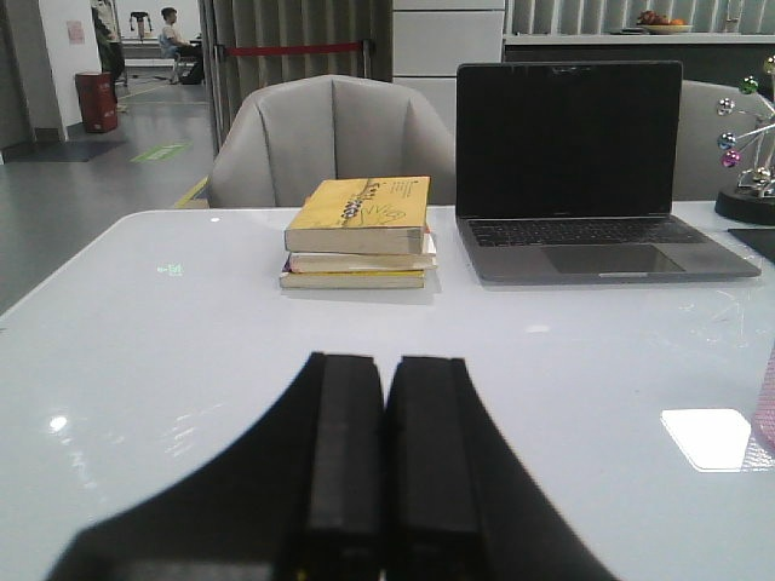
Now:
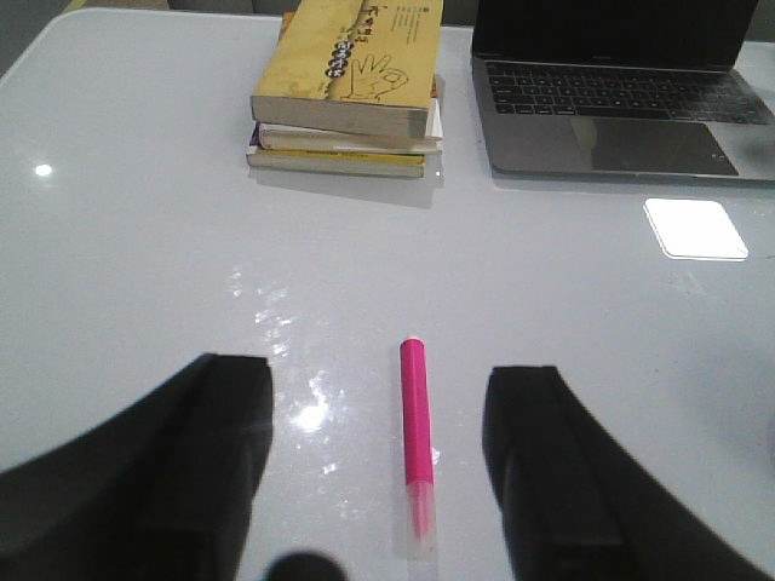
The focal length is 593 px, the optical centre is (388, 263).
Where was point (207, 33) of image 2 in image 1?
[244, 219]
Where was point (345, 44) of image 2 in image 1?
[355, 201]
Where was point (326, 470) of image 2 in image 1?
hidden
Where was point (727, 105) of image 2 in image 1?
[669, 234]
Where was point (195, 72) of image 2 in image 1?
[235, 240]
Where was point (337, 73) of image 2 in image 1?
[350, 215]
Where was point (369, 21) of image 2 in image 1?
[373, 190]
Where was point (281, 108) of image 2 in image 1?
[308, 238]
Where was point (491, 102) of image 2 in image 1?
[474, 241]
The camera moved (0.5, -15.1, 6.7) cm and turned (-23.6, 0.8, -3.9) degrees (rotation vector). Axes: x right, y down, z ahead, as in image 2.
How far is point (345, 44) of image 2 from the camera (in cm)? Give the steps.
Same point in image 1: (355, 201)
Lens distortion: small
Without the rotation = (355, 201) rotated by (23.6, -0.8, 3.9) degrees = (355, -76)
Shift in y = -76 − 44 = -120 px
Pixels from centre = -76 − 263 = -339 px
Depth = (focal length × move down − pixels from centre × move ahead) / shift = (593 × (-15.1) − (-339) × 6.7) / (-120) = (-8954.3 − (-2271.3)) / (-120) = -6683 / (-120) = 55.7 cm
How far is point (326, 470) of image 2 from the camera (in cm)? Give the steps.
Same point in image 1: hidden, so can't triangulate
Depth by eye ≈ 33.1 cm
